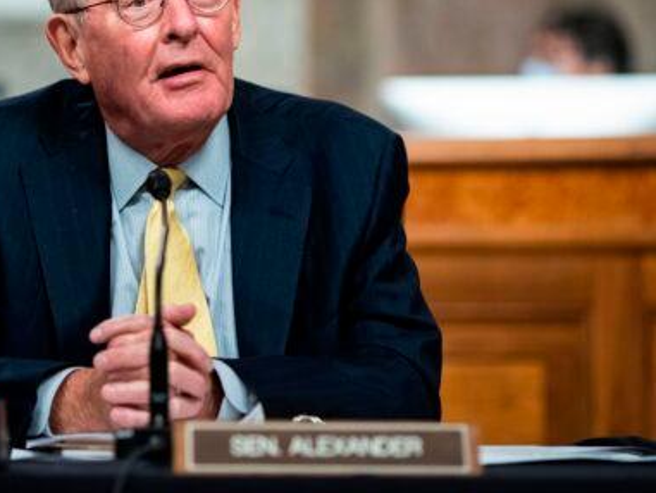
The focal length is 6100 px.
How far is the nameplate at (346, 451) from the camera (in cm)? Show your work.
Endpoints: (173, 448), (478, 448)
Actual size ≈ 26.9 cm
Size in the image = 478 − 173 = 305 px
Depth = focal length × actual size ÷ size in the image = 6100 × 26.9 ÷ 305 = 538.0 cm
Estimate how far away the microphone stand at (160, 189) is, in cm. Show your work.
Endpoints: (169, 174), (137, 459)
Actual size ≈ 26.4 cm
Size in the image = √((169 − 137)² + (459 − 174)²) = 287 px
Depth = focal length × actual size ÷ size in the image = 6100 × 26.4 ÷ 287 = 561.1 cm
